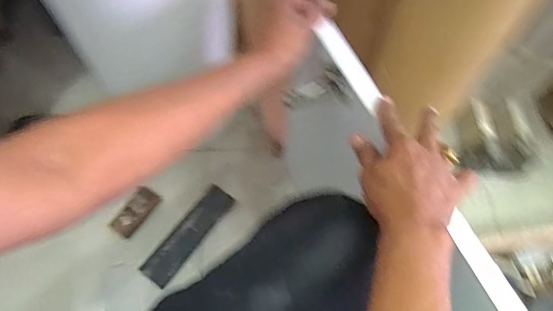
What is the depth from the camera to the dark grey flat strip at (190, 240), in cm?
84.5
